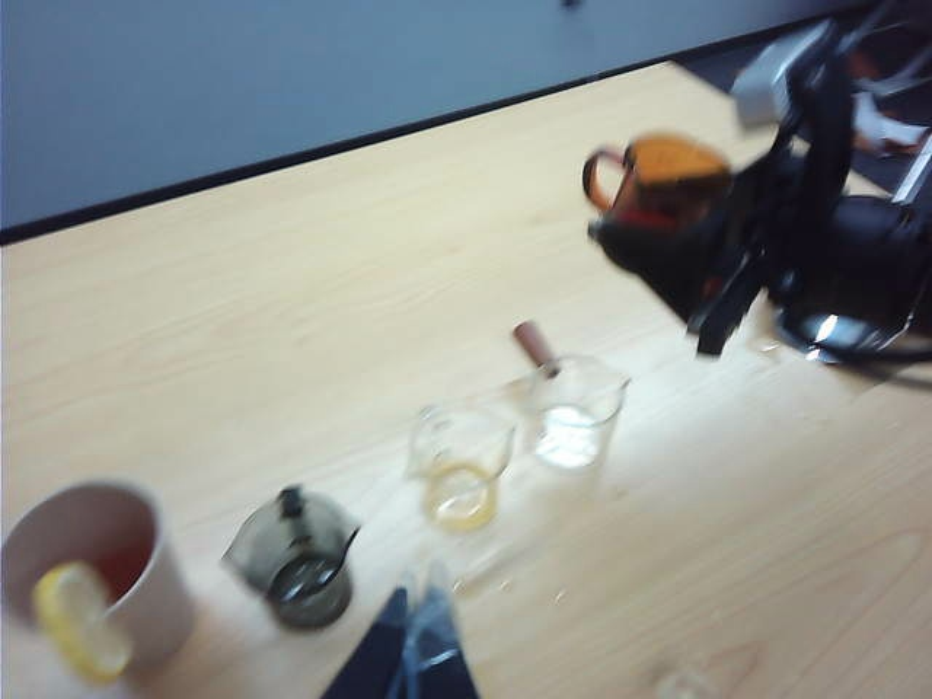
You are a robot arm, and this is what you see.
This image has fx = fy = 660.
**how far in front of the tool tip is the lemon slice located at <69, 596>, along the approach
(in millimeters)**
119

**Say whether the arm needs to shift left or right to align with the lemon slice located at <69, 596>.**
left

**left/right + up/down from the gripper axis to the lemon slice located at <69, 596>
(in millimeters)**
156 to the left, then 136 down

